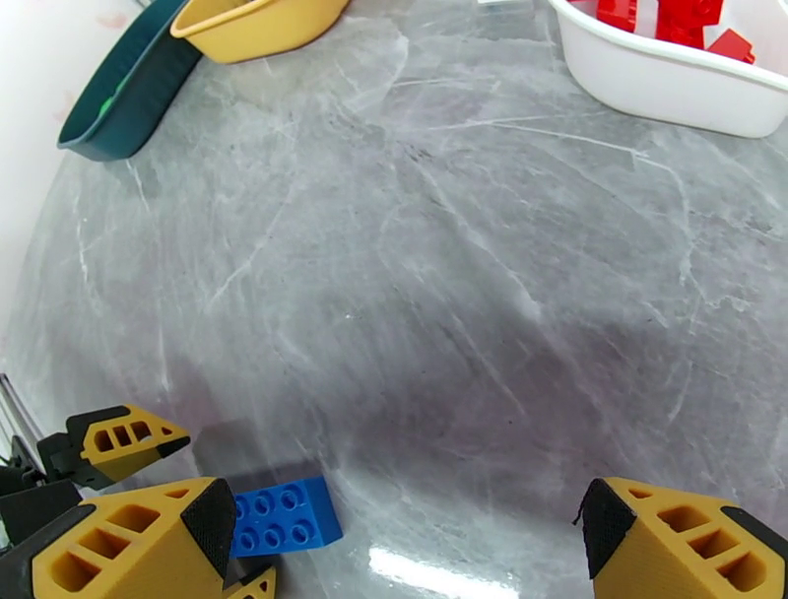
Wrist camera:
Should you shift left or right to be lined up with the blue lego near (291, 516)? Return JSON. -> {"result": "left"}
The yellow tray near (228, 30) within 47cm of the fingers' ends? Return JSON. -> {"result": true}
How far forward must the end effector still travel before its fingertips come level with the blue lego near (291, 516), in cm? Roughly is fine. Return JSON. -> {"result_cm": 4}
